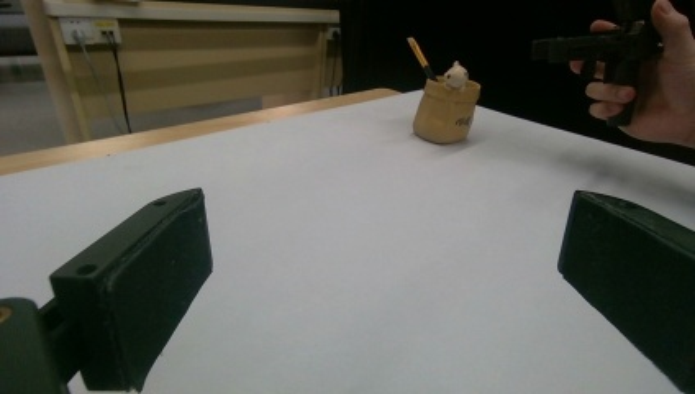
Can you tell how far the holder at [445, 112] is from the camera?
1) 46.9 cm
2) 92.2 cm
1
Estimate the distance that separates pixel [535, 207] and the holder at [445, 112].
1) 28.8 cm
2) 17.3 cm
2
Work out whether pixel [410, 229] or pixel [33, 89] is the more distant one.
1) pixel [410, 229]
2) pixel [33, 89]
2
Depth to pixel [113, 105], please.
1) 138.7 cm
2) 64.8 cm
1
